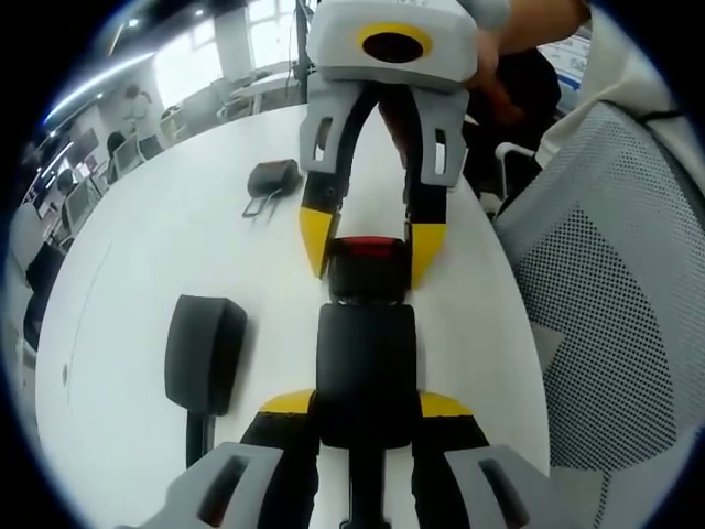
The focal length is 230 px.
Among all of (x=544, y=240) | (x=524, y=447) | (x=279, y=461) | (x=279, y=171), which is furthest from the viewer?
(x=279, y=171)

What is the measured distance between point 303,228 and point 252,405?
115 mm

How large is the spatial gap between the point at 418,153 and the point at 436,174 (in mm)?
16

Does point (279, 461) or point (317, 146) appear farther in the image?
point (317, 146)

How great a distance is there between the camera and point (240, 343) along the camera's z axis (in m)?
0.138

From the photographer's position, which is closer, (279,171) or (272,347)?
(272,347)

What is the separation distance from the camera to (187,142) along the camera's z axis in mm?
418

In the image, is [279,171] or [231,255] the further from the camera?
[279,171]

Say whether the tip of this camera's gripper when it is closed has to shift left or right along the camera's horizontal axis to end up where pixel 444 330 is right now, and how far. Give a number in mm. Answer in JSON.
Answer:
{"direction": "right", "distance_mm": 50}

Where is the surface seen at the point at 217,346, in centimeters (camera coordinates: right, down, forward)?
(-8.6, 4.0, 11.6)

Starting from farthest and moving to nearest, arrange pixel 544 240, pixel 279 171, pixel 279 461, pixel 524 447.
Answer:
pixel 279 171 > pixel 544 240 > pixel 524 447 > pixel 279 461

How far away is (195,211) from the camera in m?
0.225

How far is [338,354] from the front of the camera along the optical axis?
4.07 inches

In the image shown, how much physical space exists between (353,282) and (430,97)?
0.385 ft

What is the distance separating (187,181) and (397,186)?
1.068 feet

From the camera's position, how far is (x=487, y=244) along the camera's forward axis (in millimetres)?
183

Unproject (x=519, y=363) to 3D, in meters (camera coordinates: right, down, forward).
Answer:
(0.108, 0.057, 0.127)

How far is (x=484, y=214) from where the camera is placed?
0.204 meters

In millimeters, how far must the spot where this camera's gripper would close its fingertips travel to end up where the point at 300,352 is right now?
50

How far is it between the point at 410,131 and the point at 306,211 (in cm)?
8.3

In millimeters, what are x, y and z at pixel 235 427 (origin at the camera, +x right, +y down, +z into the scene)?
(-79, 92, 109)

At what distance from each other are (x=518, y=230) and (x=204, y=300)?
25.5 centimetres

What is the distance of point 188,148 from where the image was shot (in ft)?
1.249

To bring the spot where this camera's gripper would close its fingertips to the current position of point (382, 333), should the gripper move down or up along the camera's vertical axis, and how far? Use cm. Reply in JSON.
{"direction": "up", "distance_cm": 3.4}

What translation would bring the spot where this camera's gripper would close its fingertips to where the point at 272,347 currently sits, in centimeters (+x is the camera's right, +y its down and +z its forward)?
(-6.1, -1.4, 2.4)

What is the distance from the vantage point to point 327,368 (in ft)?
0.329

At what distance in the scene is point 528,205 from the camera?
16.0cm
